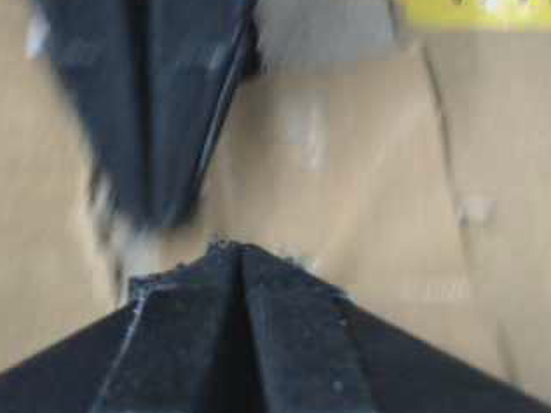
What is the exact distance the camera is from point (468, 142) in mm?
183

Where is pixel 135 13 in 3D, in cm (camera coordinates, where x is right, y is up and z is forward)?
(-1.9, 2.6, 15.4)

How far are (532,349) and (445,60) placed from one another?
53 millimetres

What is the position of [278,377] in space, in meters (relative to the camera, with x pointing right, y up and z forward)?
(0.000, -0.016, 0.105)

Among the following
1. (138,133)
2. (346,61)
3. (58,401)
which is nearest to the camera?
(58,401)

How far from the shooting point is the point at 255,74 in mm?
184

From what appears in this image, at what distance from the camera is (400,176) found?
0.176m

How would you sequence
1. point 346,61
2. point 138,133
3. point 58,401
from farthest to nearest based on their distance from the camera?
point 346,61, point 138,133, point 58,401

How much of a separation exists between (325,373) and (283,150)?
71 millimetres

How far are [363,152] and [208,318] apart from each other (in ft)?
0.219

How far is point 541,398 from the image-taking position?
16.1 cm

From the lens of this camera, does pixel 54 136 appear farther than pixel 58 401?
Yes

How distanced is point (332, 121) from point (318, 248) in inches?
0.90

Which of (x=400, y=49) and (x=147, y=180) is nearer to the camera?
(x=147, y=180)

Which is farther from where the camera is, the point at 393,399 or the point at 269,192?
the point at 269,192

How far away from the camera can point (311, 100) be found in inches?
7.18

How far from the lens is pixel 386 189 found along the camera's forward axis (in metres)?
0.175

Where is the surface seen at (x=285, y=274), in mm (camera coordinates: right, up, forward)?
(1, -8, 139)

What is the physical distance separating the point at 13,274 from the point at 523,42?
95mm

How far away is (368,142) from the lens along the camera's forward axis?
0.178m

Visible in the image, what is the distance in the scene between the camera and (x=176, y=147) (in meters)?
0.156

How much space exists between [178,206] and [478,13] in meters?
0.070

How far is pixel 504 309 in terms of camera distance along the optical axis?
168 mm
